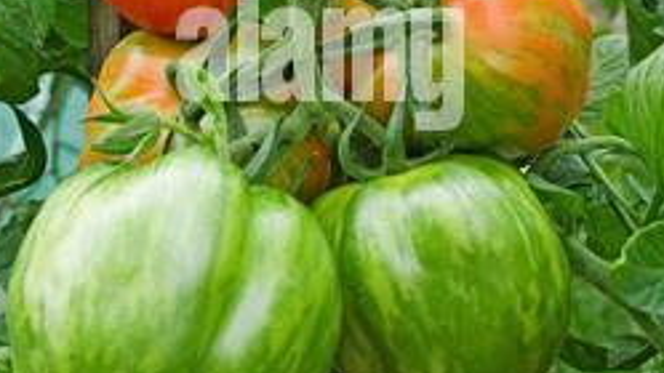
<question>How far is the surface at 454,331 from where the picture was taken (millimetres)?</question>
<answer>About 712 mm.</answer>
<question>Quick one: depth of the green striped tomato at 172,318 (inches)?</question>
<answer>Looks like 26.6 in.</answer>
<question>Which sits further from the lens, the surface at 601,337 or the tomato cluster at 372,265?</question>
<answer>The surface at 601,337 is deeper.</answer>
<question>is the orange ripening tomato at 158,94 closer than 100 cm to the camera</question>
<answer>Yes</answer>
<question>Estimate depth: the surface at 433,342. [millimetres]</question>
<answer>Close to 712 mm.</answer>
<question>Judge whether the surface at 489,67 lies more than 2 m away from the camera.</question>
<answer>No</answer>
